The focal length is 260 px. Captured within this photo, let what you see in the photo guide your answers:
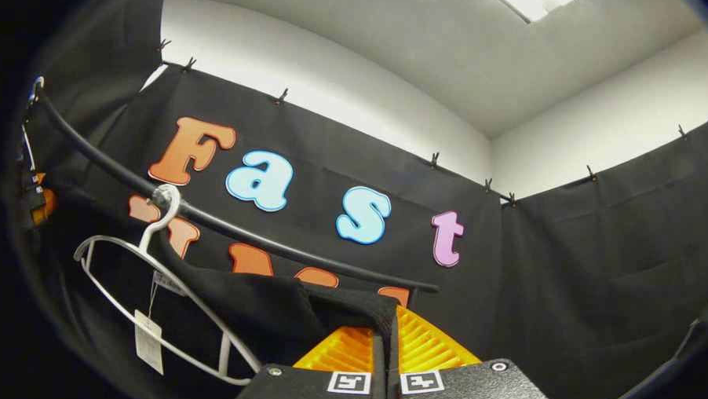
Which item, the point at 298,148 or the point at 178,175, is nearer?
the point at 178,175

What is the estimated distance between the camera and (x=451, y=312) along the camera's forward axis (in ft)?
2.986

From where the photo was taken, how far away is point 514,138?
1968 mm

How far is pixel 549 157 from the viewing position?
152.9 cm

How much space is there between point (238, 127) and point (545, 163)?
208.5 centimetres

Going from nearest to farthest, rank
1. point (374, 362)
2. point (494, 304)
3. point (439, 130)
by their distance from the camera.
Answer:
point (374, 362), point (494, 304), point (439, 130)

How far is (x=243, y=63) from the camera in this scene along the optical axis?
1293 mm

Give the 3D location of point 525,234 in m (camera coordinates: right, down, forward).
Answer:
(0.874, 0.223, 1.067)

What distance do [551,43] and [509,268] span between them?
70.65 inches

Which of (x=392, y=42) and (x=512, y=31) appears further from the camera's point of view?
(x=392, y=42)

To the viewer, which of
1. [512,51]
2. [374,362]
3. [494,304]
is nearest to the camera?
[374,362]

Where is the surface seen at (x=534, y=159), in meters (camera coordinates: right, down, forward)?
(1.493, -0.363, 1.676)

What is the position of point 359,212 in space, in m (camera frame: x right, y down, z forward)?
(0.022, 0.056, 0.954)

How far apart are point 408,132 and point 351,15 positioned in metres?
1.147

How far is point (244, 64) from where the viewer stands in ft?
4.253

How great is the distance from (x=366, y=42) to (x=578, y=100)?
189.1 centimetres

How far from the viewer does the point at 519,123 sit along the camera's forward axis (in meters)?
1.957

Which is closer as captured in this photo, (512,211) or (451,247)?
(451,247)

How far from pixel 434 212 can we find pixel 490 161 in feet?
5.116

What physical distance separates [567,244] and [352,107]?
1.590 meters

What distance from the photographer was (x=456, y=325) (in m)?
0.890

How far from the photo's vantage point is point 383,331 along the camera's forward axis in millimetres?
105

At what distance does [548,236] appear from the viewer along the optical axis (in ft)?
3.072
